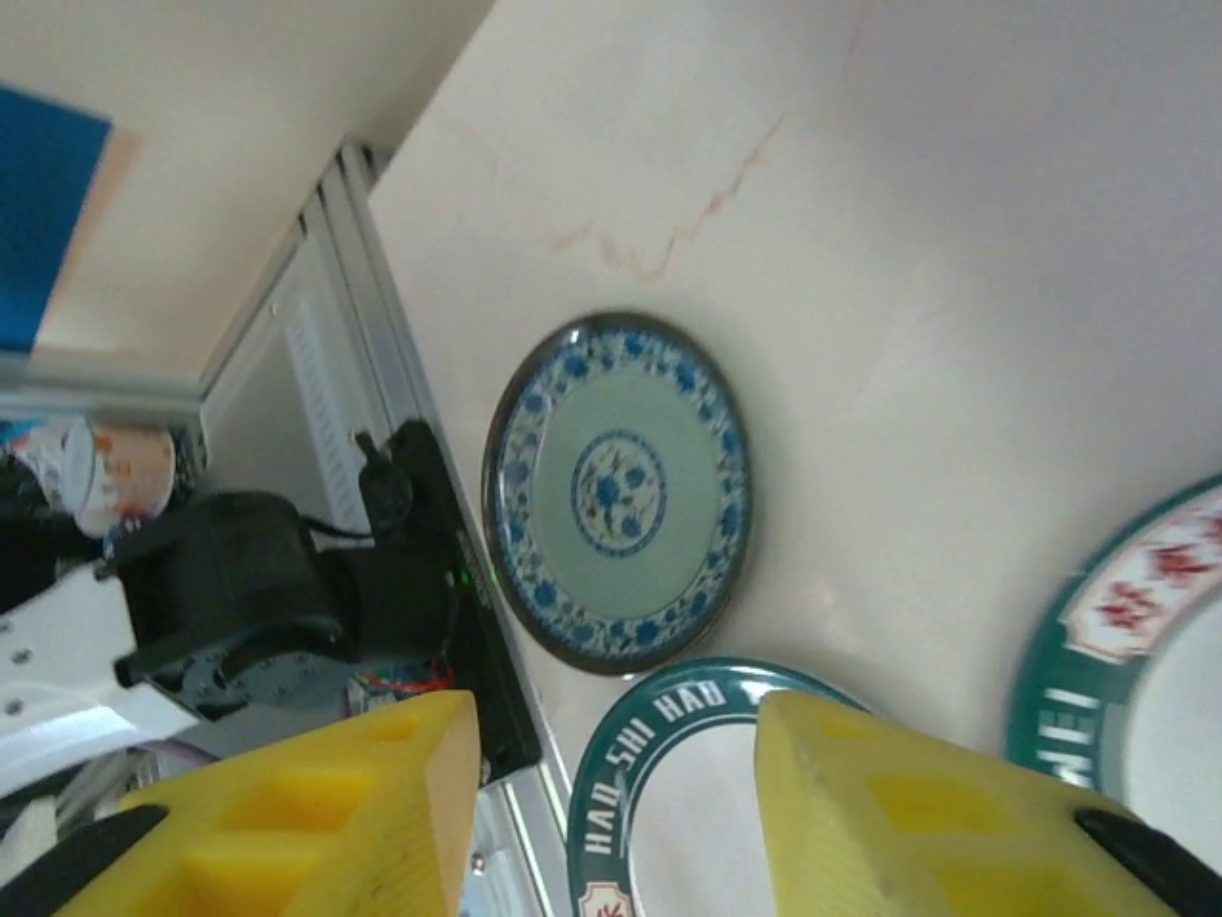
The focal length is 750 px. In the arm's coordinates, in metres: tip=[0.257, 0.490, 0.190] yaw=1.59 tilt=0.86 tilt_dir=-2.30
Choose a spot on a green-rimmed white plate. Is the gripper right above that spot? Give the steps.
Green-rimmed white plate: pixel (1117, 688)
Where the gripper would land: (988, 605)
Error right in the picture ≈ 0.034 m
Error up in the picture ≈ -0.018 m
Picture right, in the arm's axes = (cos(yaw), sin(yaw)) = (cos(1.59), sin(1.59)) = (-0.019, 1.000)
Picture up, in the arm's axes = (-sin(yaw), cos(yaw)) = (-1.000, -0.019)
Move = error right × picture right + error up × picture up = 0.034 × (-0.019, 1.000) + (-0.018) × (-1.000, -0.019) = (0.017, 0.034) m
Goal = tip + move = (0.257, 0.490) + (0.017, 0.034) = (0.274, 0.524) m
Length of the move = √(0.017² + 0.034²) = 0.038 m
Lined up (within 0.02 m)? 0.038 ≥ 0.02, so no
